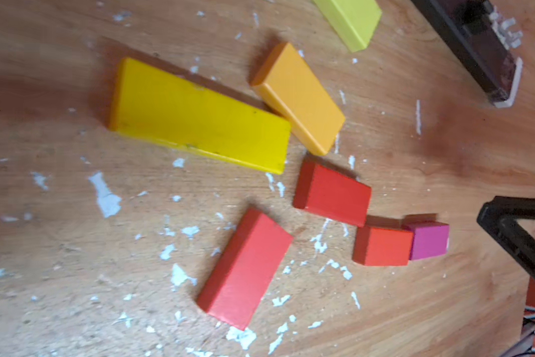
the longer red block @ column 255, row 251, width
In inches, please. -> 1.3 in
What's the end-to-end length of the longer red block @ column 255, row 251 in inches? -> 2.3 in
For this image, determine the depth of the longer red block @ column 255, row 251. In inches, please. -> 7.6 in
